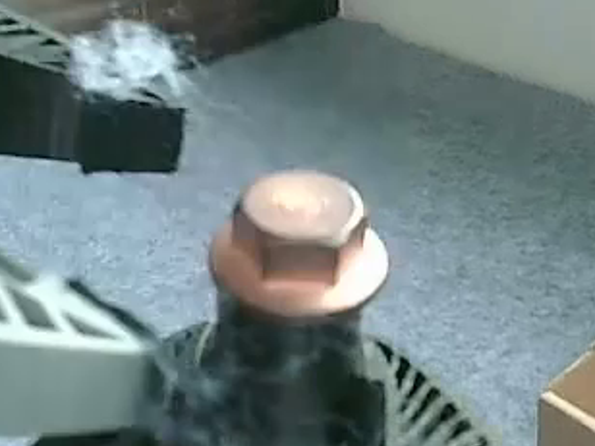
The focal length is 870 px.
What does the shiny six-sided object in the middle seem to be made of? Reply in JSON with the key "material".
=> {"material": "metal"}
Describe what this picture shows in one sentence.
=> A copper-coloured hexagonal bolt head with a round flange sits on top of a dark upright piece above a grey-blue floor, with gripper fingers reaching in from the left.
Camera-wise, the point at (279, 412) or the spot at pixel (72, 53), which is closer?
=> The point at (279, 412).
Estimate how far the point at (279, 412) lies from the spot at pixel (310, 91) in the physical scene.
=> Roughly 60.5 centimeters.
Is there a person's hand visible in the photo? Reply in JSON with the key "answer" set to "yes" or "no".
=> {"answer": "no"}
